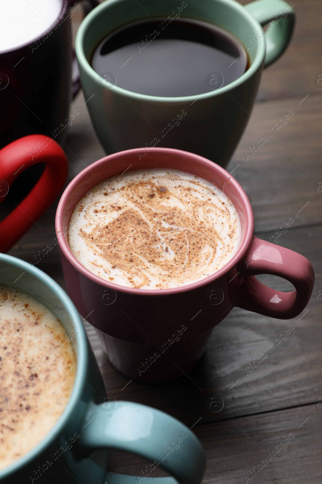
Query: In the real world, how wide is the purple mug rim seen at (153,291) (mm)? Use a full sentence.
Result: Measured across, the purple mug rim seen at (153,291) comes to 84 millimetres.
Query: What's the distance to the pink ceramic cup seen at (185,308) from the camera position (mm)? Use a full sentence.
Result: From the lens, the pink ceramic cup seen at (185,308) is about 290 millimetres away.
Query: The pink ceramic cup seen at (185,308) less wide than 60 millimetres? (Y/N)
Result: N
Query: Please tell me how long the black coffee in green mug seen at (170,56) is. Use mm. Use a full sentence.
Result: The longest measurement of the black coffee in green mug seen at (170,56) is around 85 millimetres.
